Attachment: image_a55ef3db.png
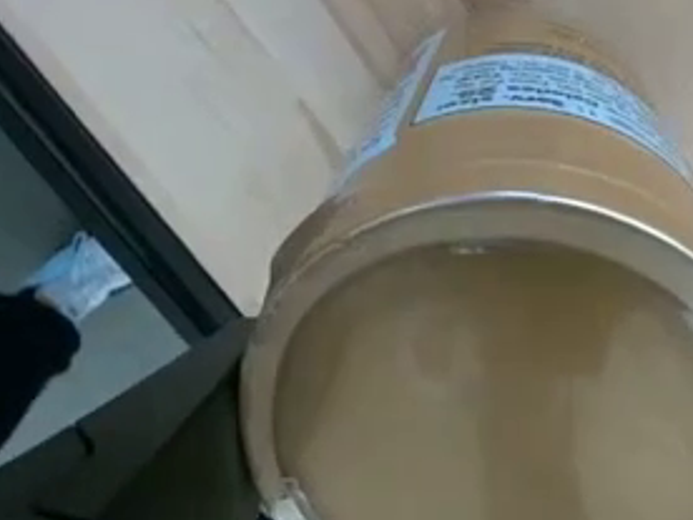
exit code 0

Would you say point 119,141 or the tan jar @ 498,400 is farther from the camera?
Point 119,141.
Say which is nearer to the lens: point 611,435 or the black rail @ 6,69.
Point 611,435.
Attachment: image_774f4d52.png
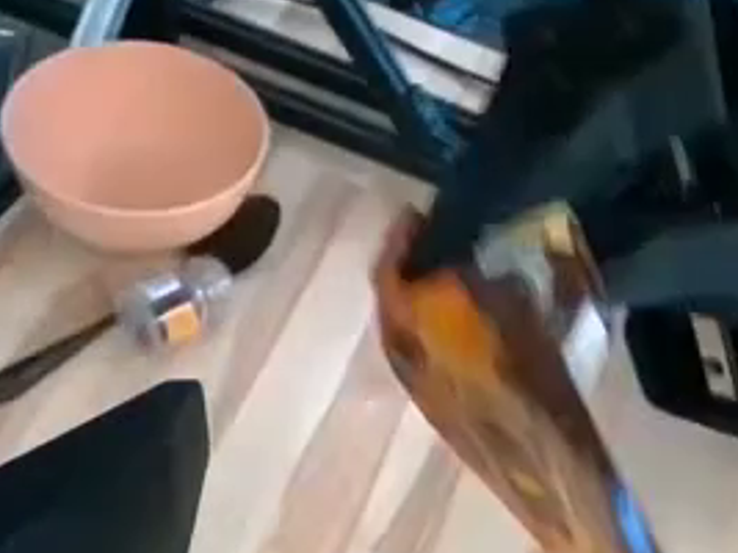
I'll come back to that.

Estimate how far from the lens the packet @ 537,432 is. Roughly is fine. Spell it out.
Six inches.
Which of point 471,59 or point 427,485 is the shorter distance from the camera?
Point 427,485.
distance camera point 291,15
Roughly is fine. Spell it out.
Thirty inches.
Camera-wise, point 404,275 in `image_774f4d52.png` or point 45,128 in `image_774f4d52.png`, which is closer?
Point 404,275 in `image_774f4d52.png`.
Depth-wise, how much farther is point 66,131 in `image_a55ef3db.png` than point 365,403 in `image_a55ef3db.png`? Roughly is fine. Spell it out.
Five inches.
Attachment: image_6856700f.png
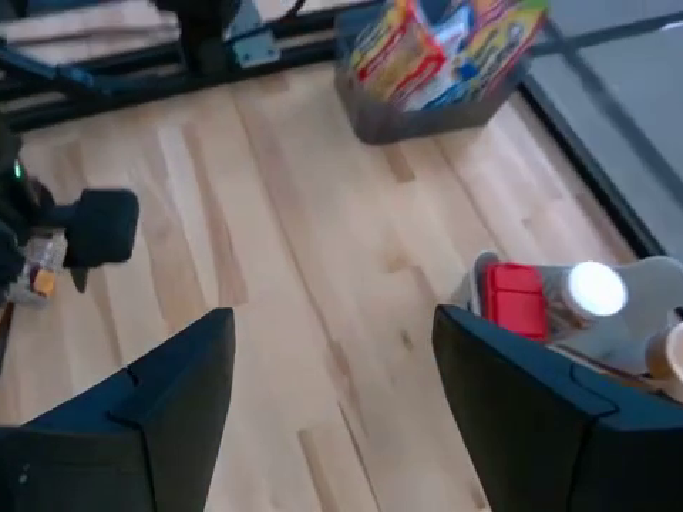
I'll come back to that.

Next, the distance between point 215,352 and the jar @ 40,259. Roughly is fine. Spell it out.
Sixteen inches.
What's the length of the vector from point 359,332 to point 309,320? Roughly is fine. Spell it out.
Two inches.
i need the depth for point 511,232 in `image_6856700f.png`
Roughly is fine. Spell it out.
Twenty-one inches.
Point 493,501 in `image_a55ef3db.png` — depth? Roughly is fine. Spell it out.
Four inches.
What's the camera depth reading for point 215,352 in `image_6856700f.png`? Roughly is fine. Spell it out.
Three inches.
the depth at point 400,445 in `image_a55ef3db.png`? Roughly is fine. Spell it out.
Four inches.
